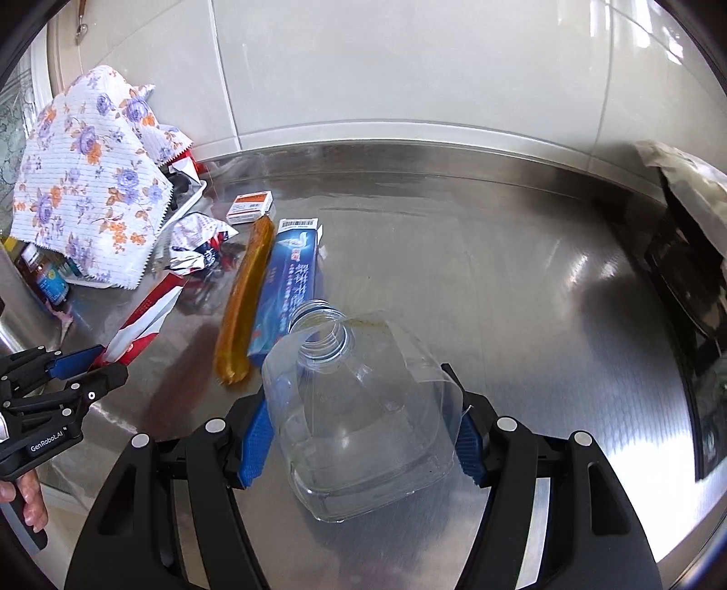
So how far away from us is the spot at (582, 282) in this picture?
approx. 8.9 inches
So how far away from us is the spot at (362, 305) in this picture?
approx. 8.9 inches
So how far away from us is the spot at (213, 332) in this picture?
approx. 8.5 inches
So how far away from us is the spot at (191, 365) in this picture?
approx. 7.6 inches
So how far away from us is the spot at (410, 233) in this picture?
approx. 11.2 inches
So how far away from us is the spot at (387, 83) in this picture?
approx. 11.5 inches
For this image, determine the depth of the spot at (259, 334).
approx. 7.0 inches
